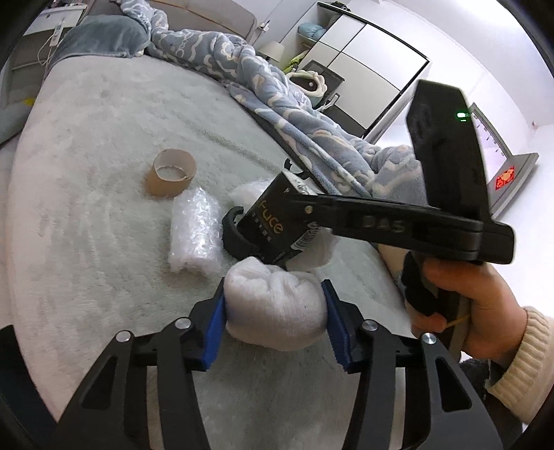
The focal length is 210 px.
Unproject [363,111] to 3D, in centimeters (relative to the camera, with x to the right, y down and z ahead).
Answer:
(86.4, -114.7, 172.9)

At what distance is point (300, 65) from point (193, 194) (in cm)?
254.2

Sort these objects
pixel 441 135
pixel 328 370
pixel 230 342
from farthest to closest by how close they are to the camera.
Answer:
pixel 328 370 > pixel 230 342 > pixel 441 135

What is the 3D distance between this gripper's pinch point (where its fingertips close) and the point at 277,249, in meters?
0.04

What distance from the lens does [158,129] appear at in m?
0.23

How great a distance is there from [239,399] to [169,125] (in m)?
0.33

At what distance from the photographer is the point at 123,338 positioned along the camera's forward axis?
0.06 metres

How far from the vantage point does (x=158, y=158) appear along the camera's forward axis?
172 millimetres

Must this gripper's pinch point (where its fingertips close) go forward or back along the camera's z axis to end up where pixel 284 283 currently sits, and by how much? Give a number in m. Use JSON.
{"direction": "back", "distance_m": 0.025}

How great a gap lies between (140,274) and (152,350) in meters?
0.07

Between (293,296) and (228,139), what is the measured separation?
0.969 ft

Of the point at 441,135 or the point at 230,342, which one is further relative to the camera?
the point at 230,342

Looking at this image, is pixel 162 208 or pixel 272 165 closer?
pixel 162 208

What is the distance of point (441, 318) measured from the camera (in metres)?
0.10

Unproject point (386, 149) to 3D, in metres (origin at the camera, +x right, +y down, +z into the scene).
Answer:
(0.260, -0.187, 0.423)

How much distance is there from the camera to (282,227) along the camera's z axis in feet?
0.53

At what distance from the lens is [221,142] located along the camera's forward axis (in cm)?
30.1

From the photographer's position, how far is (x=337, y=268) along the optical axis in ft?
0.82

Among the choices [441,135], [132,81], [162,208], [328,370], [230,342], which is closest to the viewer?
[441,135]

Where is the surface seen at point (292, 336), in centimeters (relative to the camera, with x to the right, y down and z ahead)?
(0.8, 5.3, 9.5)

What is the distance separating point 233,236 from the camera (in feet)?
0.54

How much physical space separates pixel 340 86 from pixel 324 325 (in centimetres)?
230.7

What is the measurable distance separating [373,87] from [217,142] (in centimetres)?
208.7

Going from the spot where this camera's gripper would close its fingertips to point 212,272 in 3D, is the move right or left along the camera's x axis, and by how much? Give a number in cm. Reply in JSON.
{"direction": "left", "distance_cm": 4.1}

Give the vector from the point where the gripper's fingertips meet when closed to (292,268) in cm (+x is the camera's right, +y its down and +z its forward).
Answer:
(1.5, 0.0, 5.5)

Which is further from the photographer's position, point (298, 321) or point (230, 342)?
point (230, 342)

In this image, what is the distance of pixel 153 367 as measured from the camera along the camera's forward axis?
0.08 metres
